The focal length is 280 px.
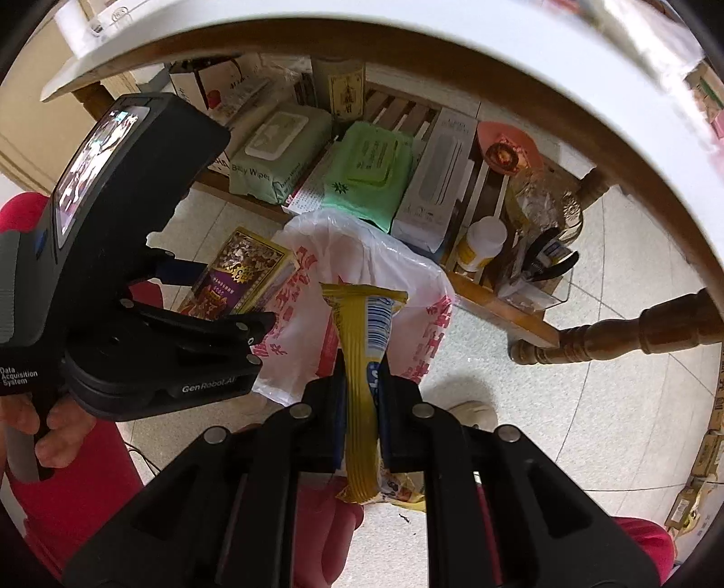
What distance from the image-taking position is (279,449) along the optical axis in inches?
2.37

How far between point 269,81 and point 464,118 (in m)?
0.32

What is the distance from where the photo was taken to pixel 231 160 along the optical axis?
0.35 m

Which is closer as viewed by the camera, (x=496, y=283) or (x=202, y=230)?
(x=496, y=283)

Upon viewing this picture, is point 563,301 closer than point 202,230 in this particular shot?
Yes

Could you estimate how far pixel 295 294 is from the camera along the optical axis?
1.344ft

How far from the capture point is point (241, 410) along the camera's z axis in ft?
1.63

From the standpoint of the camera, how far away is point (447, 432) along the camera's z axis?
0.220 ft

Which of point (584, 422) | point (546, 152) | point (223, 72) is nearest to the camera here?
point (223, 72)

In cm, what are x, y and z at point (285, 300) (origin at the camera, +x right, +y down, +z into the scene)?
(-10.9, 1.4, 38.5)

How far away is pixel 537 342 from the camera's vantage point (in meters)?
0.38

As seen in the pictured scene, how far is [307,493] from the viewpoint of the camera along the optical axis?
1.114ft

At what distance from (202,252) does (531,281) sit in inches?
25.75

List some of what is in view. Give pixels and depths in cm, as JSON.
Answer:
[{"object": "yellow snack wrapper", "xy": [362, 344], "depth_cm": 10.5}, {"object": "bag", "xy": [362, 272], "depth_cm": 40.1}]

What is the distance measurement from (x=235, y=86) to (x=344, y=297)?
0.51 meters

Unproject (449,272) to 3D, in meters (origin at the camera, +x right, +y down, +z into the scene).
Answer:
(0.121, -0.024, 0.376)

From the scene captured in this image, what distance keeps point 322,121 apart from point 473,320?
460mm

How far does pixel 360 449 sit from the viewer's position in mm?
88
